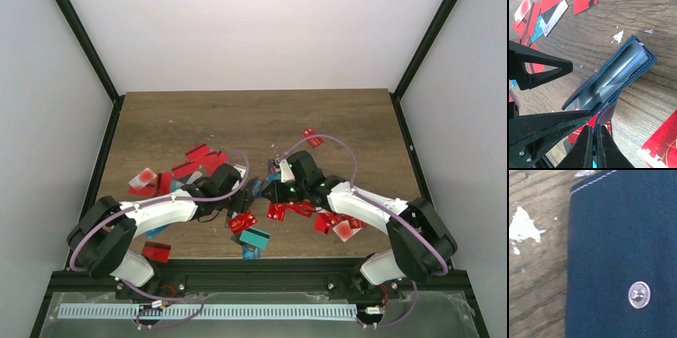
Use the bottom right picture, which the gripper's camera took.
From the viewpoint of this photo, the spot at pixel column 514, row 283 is 5.9 inches away.
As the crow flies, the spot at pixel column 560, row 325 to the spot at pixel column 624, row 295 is 2.0 inches.
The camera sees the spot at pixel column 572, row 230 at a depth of 5.5 inches.
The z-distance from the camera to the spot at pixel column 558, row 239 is 6.1 inches.
